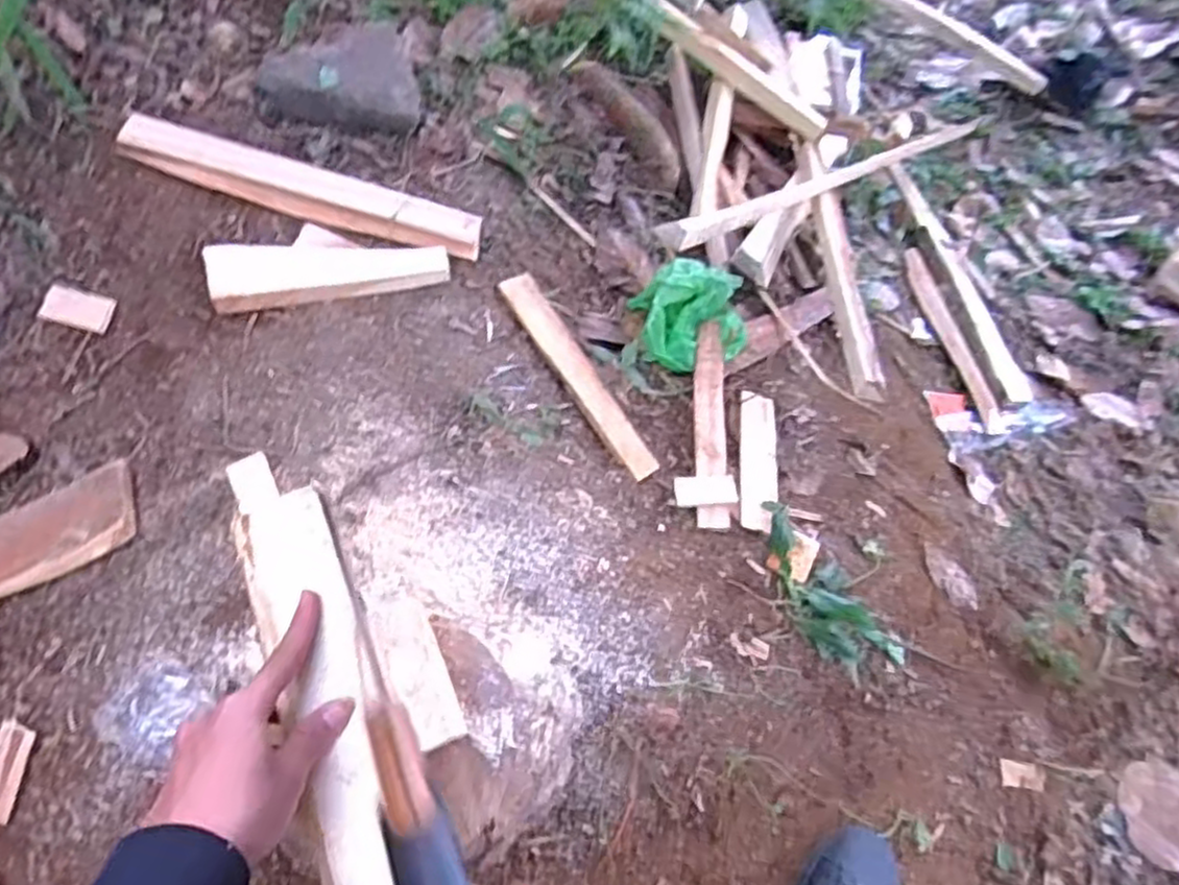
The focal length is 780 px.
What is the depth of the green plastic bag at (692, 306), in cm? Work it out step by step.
Endpoints: (629, 308), (734, 308)
Actual size ≈ 14.2 cm
Size in the image = 734 - 629 = 105 px
Distance from the camera = focal length · actual size / size in the image = 780 · 14.2 / 105 = 105.5 cm
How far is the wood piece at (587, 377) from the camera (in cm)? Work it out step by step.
Endpoints: (511, 278), (649, 477)
Actual size ≈ 28.9 cm
Size in the image = √((649 - 511)² + (477 - 278)²) = 242 px
Distance from the camera = focal length · actual size / size in the image = 780 · 28.9 / 242 = 93.1 cm
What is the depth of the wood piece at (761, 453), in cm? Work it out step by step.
Endpoints: (759, 394), (759, 531)
Actual size ≈ 17.5 cm
Size in the image = 531 - 394 = 137 px
Distance from the camera = focal length · actual size / size in the image = 780 · 17.5 / 137 = 99.6 cm
